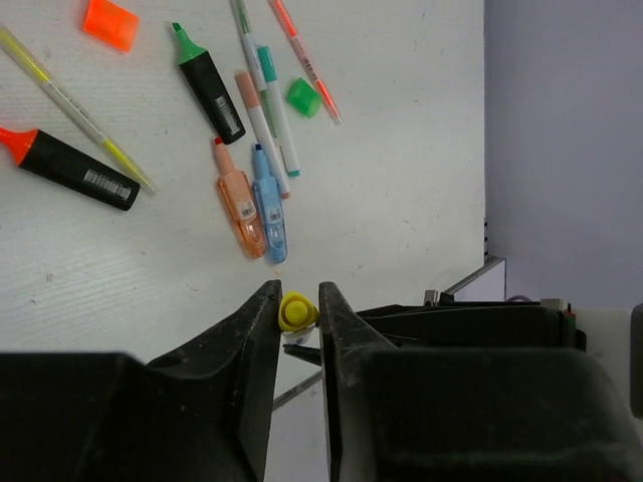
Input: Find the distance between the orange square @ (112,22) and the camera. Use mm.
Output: about 270 mm
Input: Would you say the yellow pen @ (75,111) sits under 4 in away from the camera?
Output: no
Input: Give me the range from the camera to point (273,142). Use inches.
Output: about 15.1 in
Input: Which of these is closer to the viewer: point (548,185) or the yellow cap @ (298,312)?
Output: the yellow cap @ (298,312)
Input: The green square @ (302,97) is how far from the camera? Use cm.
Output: about 38.7 cm
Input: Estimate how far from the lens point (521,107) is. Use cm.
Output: about 66.0 cm
